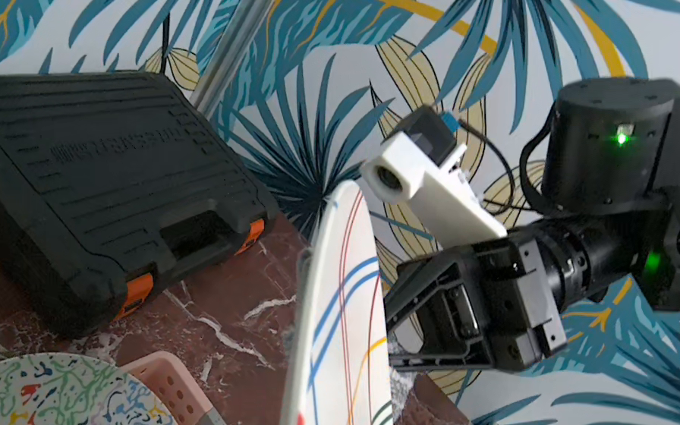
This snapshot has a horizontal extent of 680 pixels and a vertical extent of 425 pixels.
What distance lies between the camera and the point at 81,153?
20.90 inches

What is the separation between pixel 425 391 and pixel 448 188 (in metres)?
0.564

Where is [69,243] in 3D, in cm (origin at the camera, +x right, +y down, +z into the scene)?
(-24.8, 2.6, 43.6)

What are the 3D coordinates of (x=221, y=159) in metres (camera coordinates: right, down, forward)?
(-0.167, -0.065, 0.707)

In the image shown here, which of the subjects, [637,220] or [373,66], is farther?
[373,66]

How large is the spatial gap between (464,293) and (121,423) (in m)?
0.270

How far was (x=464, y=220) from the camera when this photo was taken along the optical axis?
321 mm

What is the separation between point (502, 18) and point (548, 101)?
11.7 centimetres

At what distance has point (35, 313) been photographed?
1.475 ft

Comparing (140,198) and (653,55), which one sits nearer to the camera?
(140,198)

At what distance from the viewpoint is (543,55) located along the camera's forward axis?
742 mm

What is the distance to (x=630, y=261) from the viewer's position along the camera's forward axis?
1.179 feet

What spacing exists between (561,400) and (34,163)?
798mm

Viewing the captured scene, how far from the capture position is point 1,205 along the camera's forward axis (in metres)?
0.428

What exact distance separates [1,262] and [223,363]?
10.01 inches

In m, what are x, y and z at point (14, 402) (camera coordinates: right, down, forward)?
(-0.219, 0.118, 0.300)

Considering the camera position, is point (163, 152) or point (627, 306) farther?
point (627, 306)

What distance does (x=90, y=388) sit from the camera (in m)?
0.348

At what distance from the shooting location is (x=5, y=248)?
0.436 metres

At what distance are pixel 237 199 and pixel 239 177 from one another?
45mm

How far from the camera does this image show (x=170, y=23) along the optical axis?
0.751 metres

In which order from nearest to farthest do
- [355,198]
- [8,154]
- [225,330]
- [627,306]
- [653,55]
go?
[355,198], [8,154], [225,330], [653,55], [627,306]

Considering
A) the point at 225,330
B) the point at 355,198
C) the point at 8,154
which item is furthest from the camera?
the point at 225,330
